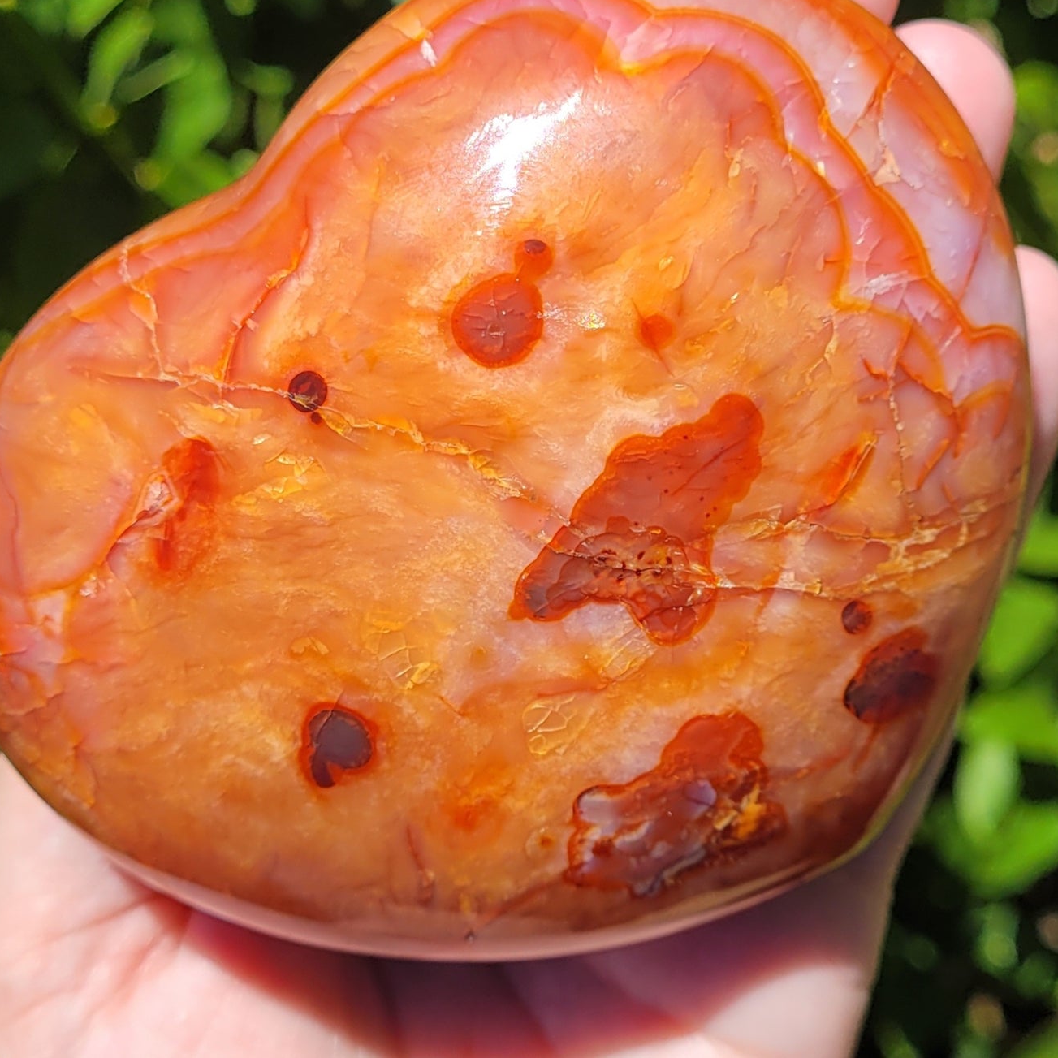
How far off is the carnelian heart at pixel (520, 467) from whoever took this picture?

19.6 cm

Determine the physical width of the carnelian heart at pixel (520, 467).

12.3 cm

